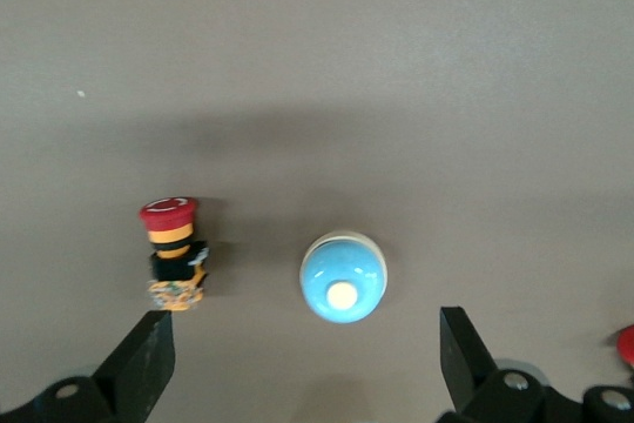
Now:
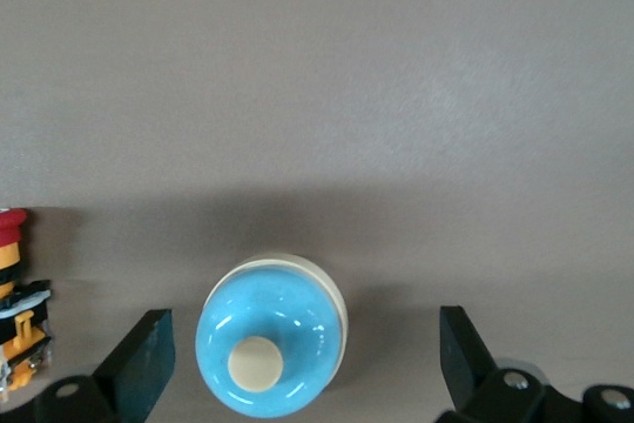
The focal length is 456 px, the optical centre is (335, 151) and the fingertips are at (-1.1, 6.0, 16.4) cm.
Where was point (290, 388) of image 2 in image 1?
[359, 307]
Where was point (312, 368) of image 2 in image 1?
[371, 297]
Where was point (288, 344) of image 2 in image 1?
[357, 285]
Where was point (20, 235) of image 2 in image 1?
[192, 217]
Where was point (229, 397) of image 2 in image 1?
[324, 311]
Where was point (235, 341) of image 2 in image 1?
[329, 282]
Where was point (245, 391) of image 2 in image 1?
[336, 309]
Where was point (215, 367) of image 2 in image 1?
[316, 295]
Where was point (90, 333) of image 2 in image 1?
[229, 271]
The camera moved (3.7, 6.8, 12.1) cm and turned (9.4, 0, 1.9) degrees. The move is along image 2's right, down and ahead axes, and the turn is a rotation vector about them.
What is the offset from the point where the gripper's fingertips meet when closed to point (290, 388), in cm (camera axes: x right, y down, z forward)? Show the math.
Match in image 1: (359, 307)
Lens distortion: small
With the camera's turn undone = (359, 307) rotated by (-9.4, 0, -1.9) degrees = (368, 395)
Shift in x = 368 − 290 = 78 px
Pixels from centre = 368 − 335 = 33 px
Depth = (focal length × move right − pixels from centre × move ahead) ÷ shift = (456 × 3.7 − 33 × 12.1) ÷ 78 = (1687.2 − 399.3) ÷ 78 = 1287.9 ÷ 78 = 16.5 cm
Right of the camera = (x − centre x) × depth ÷ focal length = (290 − 335) × 16.5 ÷ 456 = -1.6 cm
Down from the camera = (y − centre y) × depth ÷ focal length = (388 − 151) × 16.5 ÷ 456 = 8.6 cm
From the fingertips = (right, down, depth) − fingertips = (-1.6, 8.6, 16.5) − (-1.1, 6.0, 16.4) = (-0.5, 2.6, 0.1) cm
If I closed now, would that point be between the fingertips? no
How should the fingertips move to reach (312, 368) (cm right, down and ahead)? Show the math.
Match in image 1: (371, 297)
Lens distortion: small
With the camera's turn undone = (371, 297) rotated by (-9.4, 0, -1.9) degrees = (380, 383)
Shift in x = 380 − 312 = 68 px
Pixels from centre = 380 − 335 = 45 px
Depth = (focal length × move right − pixels from centre × move ahead) ÷ shift = (456 × 3.7 − 45 × 12.1) ÷ 68 = (1687.2 − 544.5) ÷ 68 = 1142.7 ÷ 68 = 16.8 cm
Right of the camera = (x − centre x) × depth ÷ focal length = (312 − 335) × 16.8 ÷ 456 = -0.8 cm
Down from the camera = (y − centre y) × depth ÷ focal length = (368 − 151) × 16.8 ÷ 456 = 8.0 cm
From the fingertips = (right, down, depth) − fingertips = (-0.8, 8.0, 16.8) − (-1.1, 6.0, 16.4) = (0.3, 2.0, 0.4) cm
If I closed now, would that point be between the fingertips? no
